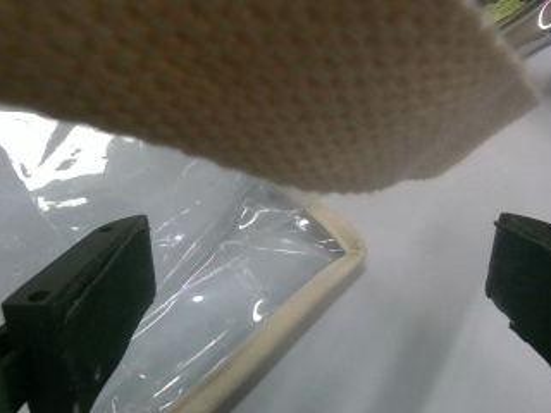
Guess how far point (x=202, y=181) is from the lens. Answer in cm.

20.4 cm

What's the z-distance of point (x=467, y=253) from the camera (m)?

0.199 m

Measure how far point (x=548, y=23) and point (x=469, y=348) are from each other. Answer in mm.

128 mm

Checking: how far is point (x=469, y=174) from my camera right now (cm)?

24.9 cm

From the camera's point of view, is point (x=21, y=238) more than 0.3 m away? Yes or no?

no

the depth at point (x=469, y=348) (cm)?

16.0 cm

